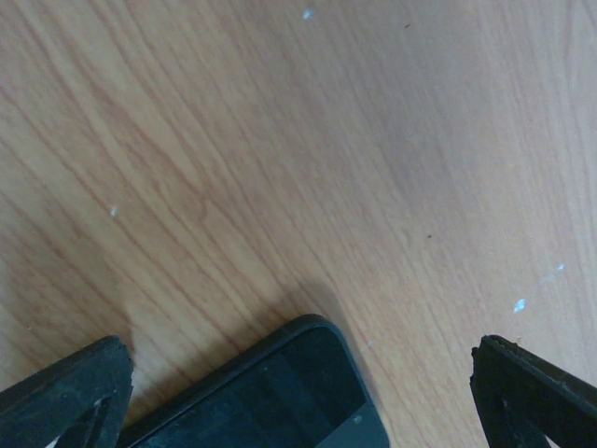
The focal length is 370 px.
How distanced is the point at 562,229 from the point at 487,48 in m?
0.100

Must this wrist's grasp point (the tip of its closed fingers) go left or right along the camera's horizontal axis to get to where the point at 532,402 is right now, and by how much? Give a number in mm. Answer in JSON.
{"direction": "right", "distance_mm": 44}

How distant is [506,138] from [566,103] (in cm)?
4.5

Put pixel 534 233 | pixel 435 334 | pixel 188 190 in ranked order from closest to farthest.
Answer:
pixel 188 190, pixel 435 334, pixel 534 233

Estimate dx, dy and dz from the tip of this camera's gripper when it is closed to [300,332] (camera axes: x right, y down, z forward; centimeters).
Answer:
(0.0, -0.2, 1.7)

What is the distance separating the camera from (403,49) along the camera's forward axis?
0.404ft

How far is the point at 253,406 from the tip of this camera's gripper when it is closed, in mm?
27

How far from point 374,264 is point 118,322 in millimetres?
84

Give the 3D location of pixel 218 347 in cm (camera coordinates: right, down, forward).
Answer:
(-2.3, 3.7, 10.9)

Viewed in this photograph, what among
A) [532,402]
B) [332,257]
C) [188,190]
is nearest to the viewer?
[532,402]

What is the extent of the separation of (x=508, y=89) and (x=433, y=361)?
4.62 inches

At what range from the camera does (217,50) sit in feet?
0.319

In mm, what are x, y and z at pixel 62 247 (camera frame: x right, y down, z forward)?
(-57, 6, 88)

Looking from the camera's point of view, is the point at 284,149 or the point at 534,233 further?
the point at 534,233

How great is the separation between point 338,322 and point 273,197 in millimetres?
50

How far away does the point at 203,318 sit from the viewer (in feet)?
0.347

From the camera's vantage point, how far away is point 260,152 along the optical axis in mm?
106

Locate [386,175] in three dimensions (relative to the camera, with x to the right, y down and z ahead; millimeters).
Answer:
(32, -17, 128)

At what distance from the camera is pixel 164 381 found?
0.339ft

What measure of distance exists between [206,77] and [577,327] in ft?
0.753

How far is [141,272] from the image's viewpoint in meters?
0.097

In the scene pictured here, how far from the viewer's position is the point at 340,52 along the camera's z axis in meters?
0.113

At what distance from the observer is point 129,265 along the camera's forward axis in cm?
9.5

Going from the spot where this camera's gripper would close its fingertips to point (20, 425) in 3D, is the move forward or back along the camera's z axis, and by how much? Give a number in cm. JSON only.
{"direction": "back", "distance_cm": 3.5}

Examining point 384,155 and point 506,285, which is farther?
point 506,285

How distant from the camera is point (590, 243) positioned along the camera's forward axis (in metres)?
0.195
